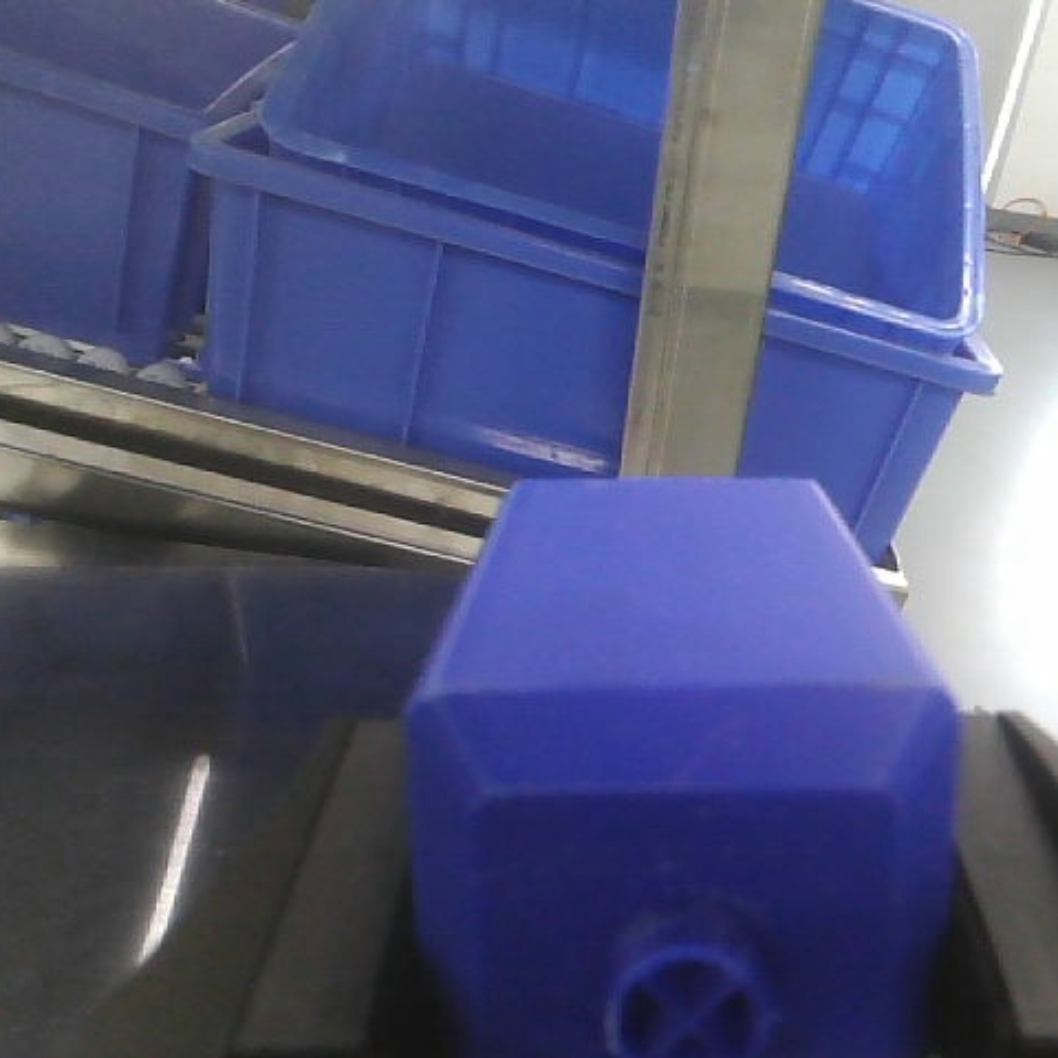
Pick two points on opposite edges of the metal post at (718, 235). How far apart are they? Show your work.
Real size: about 6.1 cm
Opposite edges: (653, 227), (775, 243)
Apparent size = sqrt((775 - 653)^2 + (243 - 227)^2) = 123 px
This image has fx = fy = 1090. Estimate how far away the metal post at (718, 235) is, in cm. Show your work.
Depth = focal length * real size / apparent size = 1090 * 6.1 / 123 = 54.1 cm
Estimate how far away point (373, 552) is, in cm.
64.2
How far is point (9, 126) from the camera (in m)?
0.634
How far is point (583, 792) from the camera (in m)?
0.070
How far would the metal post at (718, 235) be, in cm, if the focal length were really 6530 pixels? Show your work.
Depth = focal length * real size / apparent size = 6530 * 6.1 / 123 = 323.8 cm
